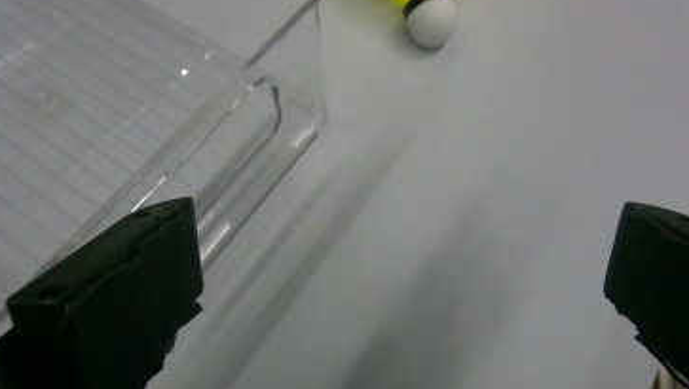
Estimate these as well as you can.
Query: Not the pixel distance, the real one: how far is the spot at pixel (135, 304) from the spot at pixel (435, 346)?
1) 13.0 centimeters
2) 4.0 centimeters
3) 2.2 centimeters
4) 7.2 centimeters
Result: 1
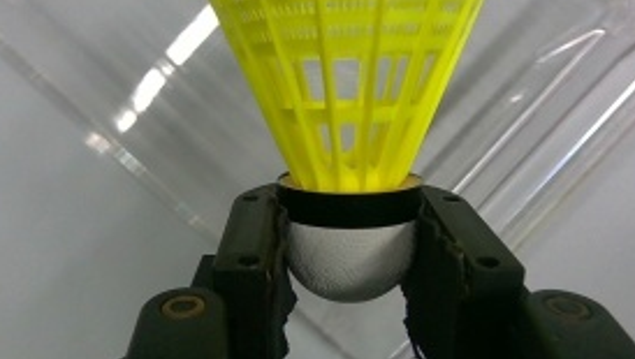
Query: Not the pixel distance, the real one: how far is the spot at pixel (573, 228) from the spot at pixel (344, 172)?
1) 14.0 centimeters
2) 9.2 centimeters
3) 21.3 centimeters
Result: 1
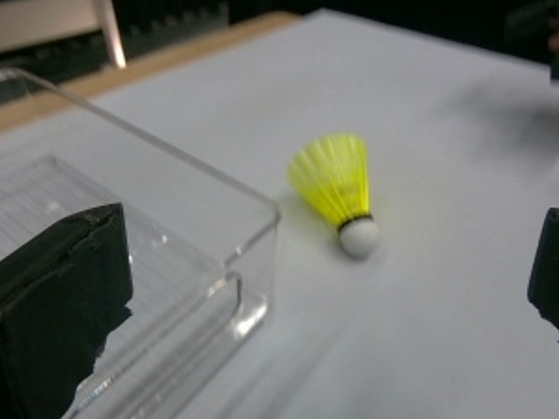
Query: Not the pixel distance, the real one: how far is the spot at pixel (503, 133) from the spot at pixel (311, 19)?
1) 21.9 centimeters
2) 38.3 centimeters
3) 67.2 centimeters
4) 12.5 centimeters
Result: 2
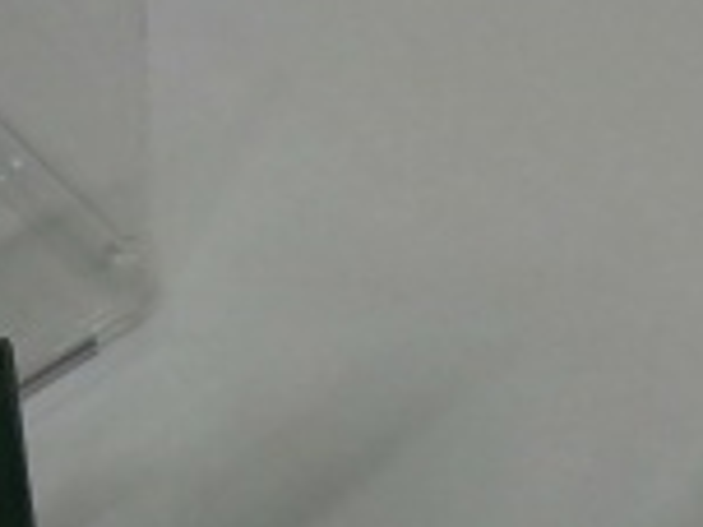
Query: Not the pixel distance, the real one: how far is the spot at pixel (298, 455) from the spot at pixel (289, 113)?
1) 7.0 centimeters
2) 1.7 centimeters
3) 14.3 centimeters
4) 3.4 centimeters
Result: 1
